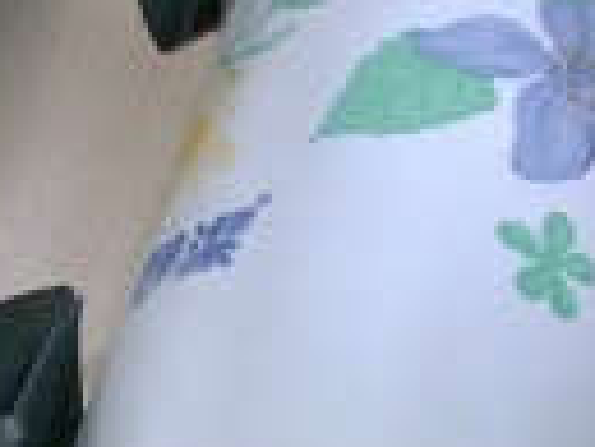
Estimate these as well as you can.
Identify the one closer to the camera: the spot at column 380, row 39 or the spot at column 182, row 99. spot at column 380, row 39
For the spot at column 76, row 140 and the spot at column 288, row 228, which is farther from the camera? spot at column 76, row 140
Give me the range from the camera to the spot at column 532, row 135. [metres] 0.08
